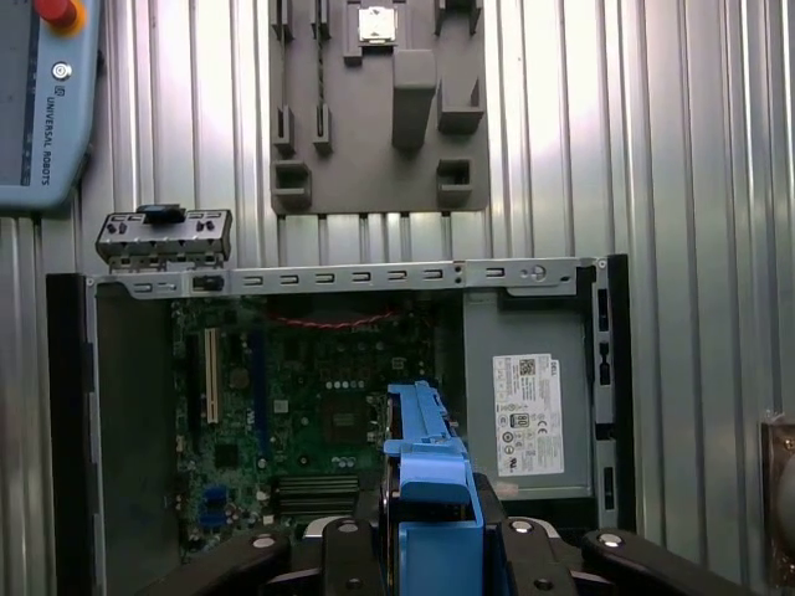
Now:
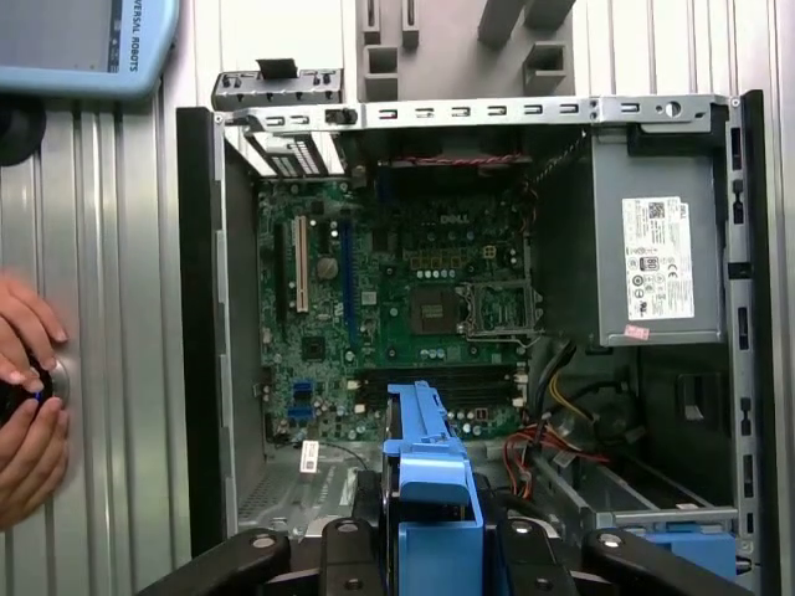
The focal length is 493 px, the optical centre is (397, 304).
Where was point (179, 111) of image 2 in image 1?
[49, 278]
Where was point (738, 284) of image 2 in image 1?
[603, 445]
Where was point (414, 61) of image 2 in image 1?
[328, 166]
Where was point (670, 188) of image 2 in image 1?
[541, 344]
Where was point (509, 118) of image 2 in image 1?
[373, 284]
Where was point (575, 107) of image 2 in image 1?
[440, 272]
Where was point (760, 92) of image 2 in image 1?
[625, 256]
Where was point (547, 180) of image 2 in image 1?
[447, 302]
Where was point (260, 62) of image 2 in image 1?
[145, 212]
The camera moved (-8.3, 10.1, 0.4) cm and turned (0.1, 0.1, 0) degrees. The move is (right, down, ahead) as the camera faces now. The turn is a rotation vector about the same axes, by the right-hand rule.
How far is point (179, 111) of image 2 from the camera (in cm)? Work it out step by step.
Match in image 1: (49, 278)
Lens distortion: small
Corrected for the turn = (49, 278) rotated by (-0.1, -0.1, 0) degrees = (48, 279)
Shift in y = 279 - 111 = 168 px
Pixels from centre = 279 - 304 = -25 px
Depth = (focal length * move down - pixels from centre * move ahead) / shift = (493 * 10.1 - (-25) * 0.4) / 168 = (4979.3 - (-10)) / 168 = 4989.3 / 168 = 29.7 cm
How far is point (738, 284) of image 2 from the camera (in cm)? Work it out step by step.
Match in image 1: (603, 445)
Lens distortion: small
Corrected for the turn = (603, 445) rotated by (-0.1, -0.1, 0) degrees = (602, 446)
Shift in y = 446 - 284 = 162 px
Pixels from centre = 446 - 304 = 142 px
Depth = (focal length * move down - pixels from centre * move ahead) / shift = (493 * 10.1 - 142 * 0.4) / 162 = (4979.3 - 56.8) / 162 = 4922.5 / 162 = 30.4 cm
